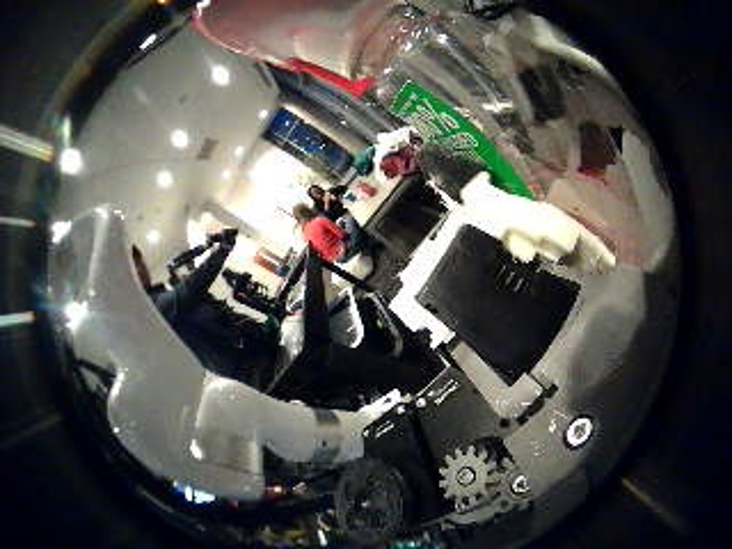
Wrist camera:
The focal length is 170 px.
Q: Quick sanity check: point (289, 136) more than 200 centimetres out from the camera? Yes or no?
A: Yes
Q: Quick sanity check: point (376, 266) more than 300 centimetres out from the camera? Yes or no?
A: No
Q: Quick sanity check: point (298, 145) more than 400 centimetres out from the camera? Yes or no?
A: Yes
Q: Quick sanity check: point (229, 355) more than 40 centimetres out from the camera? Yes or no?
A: Yes
